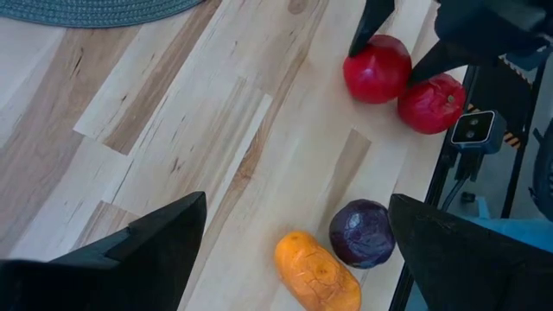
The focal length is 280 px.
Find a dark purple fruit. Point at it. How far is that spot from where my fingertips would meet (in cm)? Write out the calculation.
Where the fingertips would meet: pixel (304, 207), depth ≈ 11.0 cm
Dark purple fruit: pixel (361, 237), depth ≈ 24.9 cm
Forward = object depth - fingertip depth = 24.9 - 11.0 = 13.9 cm
Right of the fingertips ≈ 6.4 cm
Down from the fingertips ≈ 5.2 cm
Total distance = √(forward² + right² + down²) = √(13.9² + 6.4² + 5.2²) = 16.2 cm
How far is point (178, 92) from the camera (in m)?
0.25
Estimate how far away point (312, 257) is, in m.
0.23
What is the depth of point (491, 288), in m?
0.06
